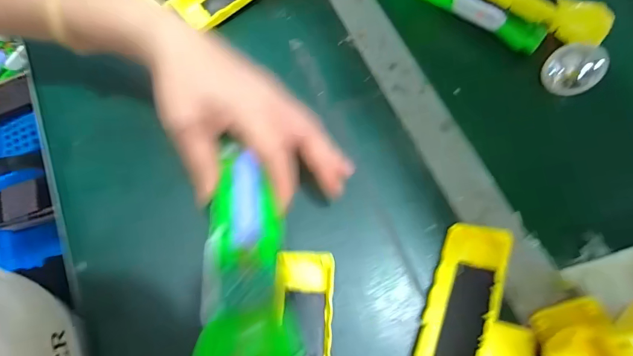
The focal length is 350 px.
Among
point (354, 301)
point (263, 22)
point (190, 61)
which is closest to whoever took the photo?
point (190, 61)

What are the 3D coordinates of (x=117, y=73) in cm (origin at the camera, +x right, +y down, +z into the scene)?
(-18.9, -9.9, 33.4)

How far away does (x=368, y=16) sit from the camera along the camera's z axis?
0.355m

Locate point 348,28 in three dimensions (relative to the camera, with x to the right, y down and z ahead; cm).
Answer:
(3.2, -14.8, 35.0)

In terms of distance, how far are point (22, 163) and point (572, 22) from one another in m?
0.690

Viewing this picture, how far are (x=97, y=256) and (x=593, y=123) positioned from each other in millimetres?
529

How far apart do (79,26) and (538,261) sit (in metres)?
0.376

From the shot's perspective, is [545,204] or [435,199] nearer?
[435,199]

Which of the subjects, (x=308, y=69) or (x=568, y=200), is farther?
(x=568, y=200)

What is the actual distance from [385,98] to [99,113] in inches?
10.39

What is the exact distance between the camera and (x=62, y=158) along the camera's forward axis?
0.990ft

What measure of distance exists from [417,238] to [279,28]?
239 millimetres

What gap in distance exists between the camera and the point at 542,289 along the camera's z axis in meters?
0.265

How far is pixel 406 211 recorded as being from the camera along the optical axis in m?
0.291

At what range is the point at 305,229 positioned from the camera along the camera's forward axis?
0.288 meters

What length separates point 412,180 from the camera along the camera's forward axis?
0.299 metres

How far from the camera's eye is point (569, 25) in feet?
1.037

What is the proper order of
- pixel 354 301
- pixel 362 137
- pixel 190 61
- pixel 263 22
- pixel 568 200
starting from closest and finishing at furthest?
1. pixel 190 61
2. pixel 354 301
3. pixel 362 137
4. pixel 263 22
5. pixel 568 200

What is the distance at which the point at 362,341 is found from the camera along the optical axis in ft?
0.863

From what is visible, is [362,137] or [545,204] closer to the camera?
[362,137]

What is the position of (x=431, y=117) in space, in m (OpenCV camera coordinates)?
(0.103, -0.054, 0.317)

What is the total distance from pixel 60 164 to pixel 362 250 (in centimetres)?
26.7

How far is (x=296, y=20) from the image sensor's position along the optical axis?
352 millimetres
